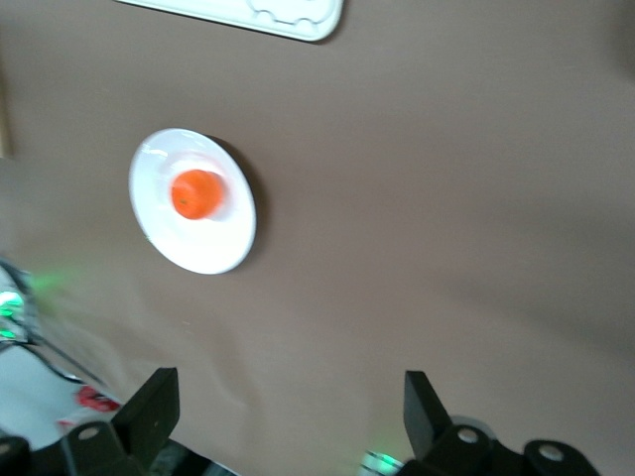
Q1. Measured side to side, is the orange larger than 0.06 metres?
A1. Yes.

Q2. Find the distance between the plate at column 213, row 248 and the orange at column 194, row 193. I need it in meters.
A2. The vector from the plate to the orange has a length of 0.111 metres.

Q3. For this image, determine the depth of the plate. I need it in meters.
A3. Looking through the camera, the plate is about 0.612 metres away.

